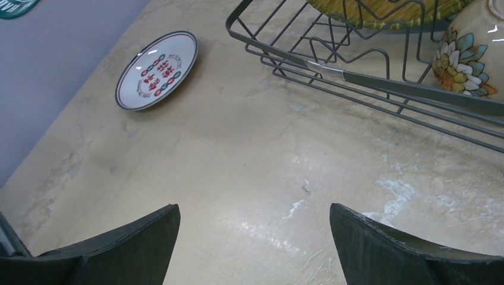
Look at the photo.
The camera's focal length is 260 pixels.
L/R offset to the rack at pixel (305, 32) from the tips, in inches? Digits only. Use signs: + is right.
+3.2
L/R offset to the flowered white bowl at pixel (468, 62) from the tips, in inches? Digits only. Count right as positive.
+6.9
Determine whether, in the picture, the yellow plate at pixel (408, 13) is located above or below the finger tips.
above
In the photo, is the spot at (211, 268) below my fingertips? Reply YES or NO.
YES
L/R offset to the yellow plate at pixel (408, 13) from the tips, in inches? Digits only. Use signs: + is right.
+6.7
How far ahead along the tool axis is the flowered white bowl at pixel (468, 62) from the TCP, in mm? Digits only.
113
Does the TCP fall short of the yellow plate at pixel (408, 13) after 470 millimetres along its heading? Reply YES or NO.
NO
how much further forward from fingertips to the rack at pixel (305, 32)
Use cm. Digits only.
31.8
